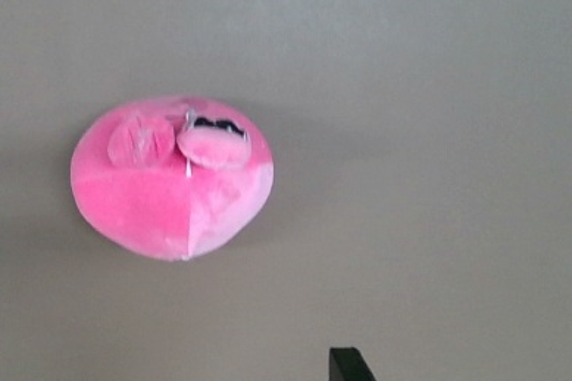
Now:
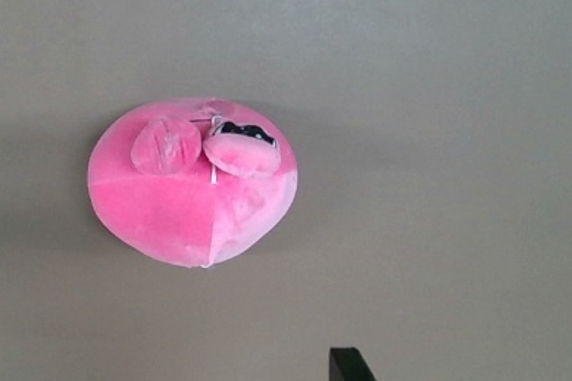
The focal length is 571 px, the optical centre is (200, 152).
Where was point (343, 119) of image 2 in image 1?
[317, 113]
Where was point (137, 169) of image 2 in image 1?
[114, 165]
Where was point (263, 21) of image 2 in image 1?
[236, 20]
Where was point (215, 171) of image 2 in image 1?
[189, 164]
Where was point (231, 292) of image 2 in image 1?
[215, 284]
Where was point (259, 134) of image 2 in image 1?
[230, 127]
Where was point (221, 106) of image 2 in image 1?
[195, 103]
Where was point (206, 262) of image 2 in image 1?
[186, 254]
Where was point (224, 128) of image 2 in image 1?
[196, 122]
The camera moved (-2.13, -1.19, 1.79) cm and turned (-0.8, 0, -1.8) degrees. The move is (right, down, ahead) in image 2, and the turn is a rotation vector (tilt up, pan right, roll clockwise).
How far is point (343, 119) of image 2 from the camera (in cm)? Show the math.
Match in image 1: (317, 113)
Lens distortion: small
Corrected for the turn = (317, 113) rotated by (0.8, 0, 1.8) degrees = (318, 109)
Disparity in x = 318 - 343 = -25 px
Pixels from centre = 318 - 200 = 118 px
Depth = (focal length · move right - pixels from centre · move ahead) / disparity = (571 · (-2.13) - 118 · 1.79) / (-25) = (-1216.23 - 211.22) / (-25) = -1427.45 / (-25) = 57.1 cm
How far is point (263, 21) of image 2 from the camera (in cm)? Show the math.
Match in image 1: (236, 20)
Lens distortion: small
Corrected for the turn = (236, 20) rotated by (0.8, 0, 1.8) degrees = (240, 13)
Disparity in x = 240 - 263 = -23 px
Pixels from centre = 240 - 200 = 40 px
Depth = (focal length · move right - pixels from centre · move ahead) / disparity = (571 · (-2.13) - 40 · 1.79) / (-23) = (-1216.23 - 71.6) / (-23) = -1287.83 / (-23) = 56.0 cm
